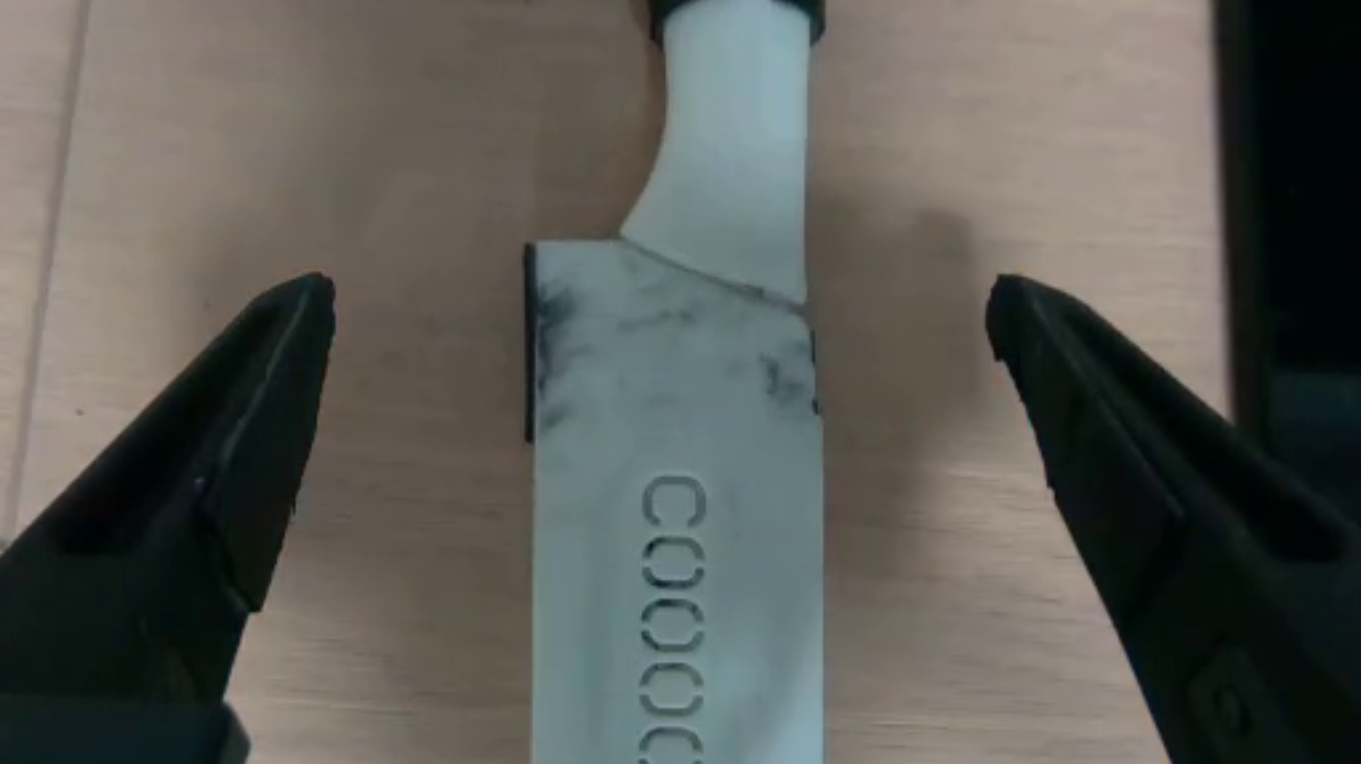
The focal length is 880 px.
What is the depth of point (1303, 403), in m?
0.157
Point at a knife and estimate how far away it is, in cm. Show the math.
Location: (675, 408)
Opposite edges: (528, 308), (799, 310)
Apparent size = sqrt((799 - 528)^2 + (310 - 308)^2) = 271 px
Real size ≈ 4.3 cm
Distance from the camera = focal length * real size / apparent size = 880 * 4.3 / 271 = 14.0 cm
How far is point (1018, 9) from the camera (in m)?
0.172
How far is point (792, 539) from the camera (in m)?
0.134
